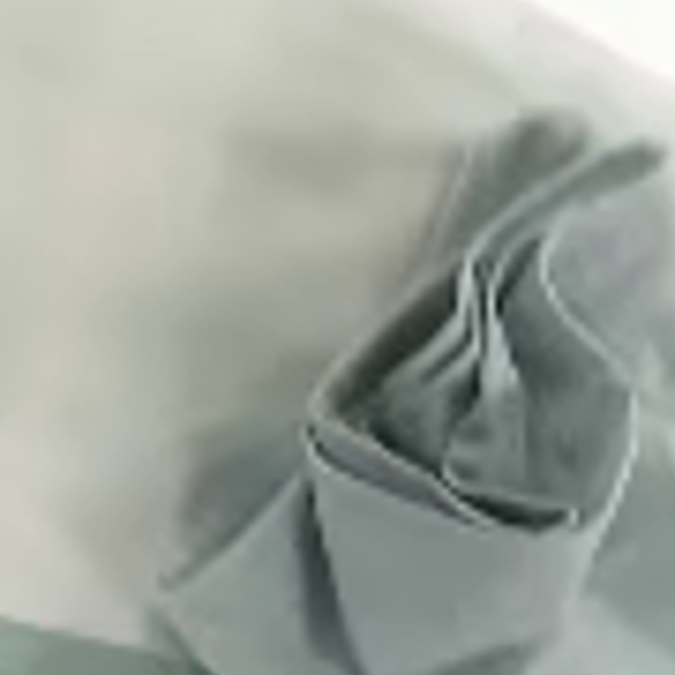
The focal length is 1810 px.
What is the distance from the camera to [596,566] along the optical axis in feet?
1.561

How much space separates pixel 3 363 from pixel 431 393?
94 mm

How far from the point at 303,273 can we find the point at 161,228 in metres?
0.039

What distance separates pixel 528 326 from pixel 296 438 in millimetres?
61

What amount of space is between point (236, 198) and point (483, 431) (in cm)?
8.2

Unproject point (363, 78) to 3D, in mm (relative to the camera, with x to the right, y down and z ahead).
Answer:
(7, -65, 462)

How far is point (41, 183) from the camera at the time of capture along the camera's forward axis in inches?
16.00

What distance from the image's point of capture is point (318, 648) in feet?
1.364

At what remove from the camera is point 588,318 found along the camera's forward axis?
482 millimetres

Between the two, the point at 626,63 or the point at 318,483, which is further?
the point at 626,63

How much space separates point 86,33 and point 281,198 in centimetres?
5.9

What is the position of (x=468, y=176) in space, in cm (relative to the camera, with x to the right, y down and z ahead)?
(3.4, -4.2, 47.4)

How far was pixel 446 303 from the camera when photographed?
0.417 m

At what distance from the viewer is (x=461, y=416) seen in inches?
16.30

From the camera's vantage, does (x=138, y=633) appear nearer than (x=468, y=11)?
Yes

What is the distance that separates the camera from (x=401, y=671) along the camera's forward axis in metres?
0.404

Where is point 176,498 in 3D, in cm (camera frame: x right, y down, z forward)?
(-3.6, 3.7, 41.0)

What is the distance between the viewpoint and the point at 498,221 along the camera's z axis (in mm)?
429

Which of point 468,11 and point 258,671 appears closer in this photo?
point 258,671

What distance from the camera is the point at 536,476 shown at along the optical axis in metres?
0.421

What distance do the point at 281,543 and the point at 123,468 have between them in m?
0.039
